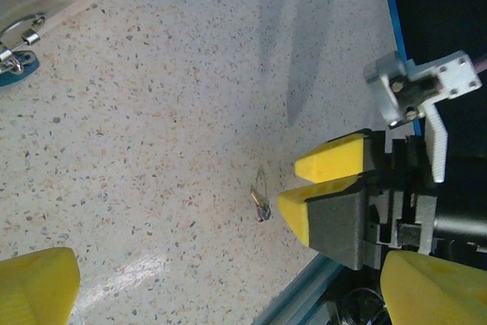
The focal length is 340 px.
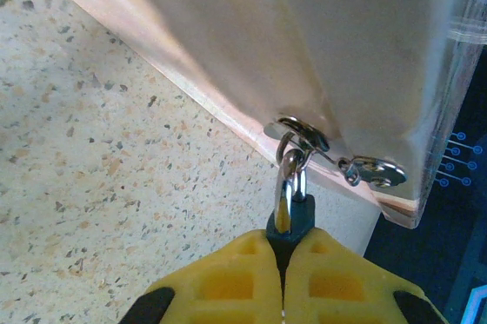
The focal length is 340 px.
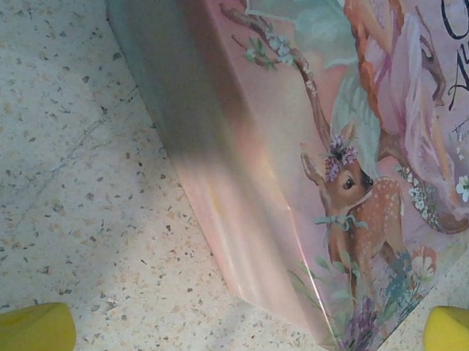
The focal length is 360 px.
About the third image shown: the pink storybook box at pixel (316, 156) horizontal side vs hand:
Right
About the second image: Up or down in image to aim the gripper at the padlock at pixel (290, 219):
Up
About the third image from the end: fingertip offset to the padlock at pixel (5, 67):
7.7 cm left, then 4.5 cm up, then 4.4 cm forward
